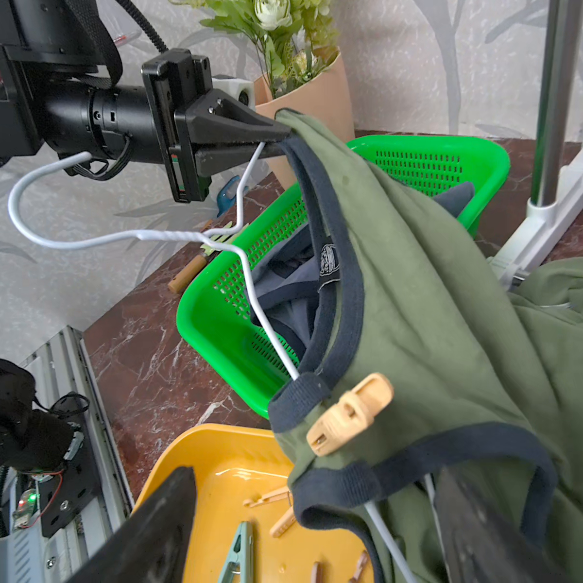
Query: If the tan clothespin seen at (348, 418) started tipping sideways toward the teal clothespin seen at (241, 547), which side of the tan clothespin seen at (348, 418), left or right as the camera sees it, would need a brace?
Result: left
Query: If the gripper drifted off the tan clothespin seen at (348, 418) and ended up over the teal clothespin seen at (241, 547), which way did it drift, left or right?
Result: left
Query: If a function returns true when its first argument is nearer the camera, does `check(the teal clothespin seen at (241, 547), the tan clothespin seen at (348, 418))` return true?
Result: no
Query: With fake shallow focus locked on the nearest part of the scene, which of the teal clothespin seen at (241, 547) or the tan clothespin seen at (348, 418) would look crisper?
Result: the tan clothespin
